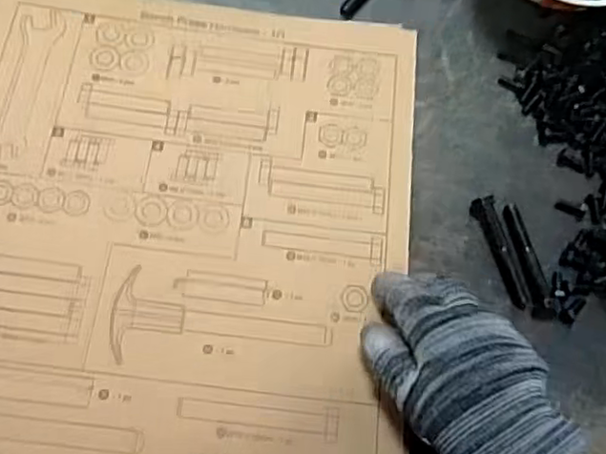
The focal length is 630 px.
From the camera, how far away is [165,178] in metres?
0.410

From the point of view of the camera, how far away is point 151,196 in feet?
1.328

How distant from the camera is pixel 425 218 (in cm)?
43.8

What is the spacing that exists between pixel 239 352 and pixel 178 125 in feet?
0.528

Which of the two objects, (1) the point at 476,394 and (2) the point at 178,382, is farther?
(2) the point at 178,382

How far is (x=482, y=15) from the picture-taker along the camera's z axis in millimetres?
493

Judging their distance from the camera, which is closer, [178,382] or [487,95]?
[178,382]

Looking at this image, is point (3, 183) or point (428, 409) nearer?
point (428, 409)

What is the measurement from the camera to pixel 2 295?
371 mm

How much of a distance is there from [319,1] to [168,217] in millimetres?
208

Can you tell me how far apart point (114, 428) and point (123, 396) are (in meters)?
0.018

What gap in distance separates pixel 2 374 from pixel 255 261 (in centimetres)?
15.9

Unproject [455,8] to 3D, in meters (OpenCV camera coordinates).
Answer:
(0.118, -0.170, 0.492)

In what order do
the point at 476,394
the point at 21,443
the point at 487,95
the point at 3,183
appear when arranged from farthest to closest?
the point at 487,95 → the point at 3,183 → the point at 21,443 → the point at 476,394

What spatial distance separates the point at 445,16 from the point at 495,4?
44 mm

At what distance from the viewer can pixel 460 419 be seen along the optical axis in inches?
11.99

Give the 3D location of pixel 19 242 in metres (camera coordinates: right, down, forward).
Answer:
(-0.175, 0.010, 0.385)

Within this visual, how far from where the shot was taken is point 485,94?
1.548 feet

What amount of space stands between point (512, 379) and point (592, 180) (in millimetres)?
210

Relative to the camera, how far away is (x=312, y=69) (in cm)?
45.2

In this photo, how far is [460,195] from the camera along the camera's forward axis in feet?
1.475

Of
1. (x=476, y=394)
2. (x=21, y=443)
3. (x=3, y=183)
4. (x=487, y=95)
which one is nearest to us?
(x=476, y=394)

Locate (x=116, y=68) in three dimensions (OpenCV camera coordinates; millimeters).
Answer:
(-131, -111, 438)
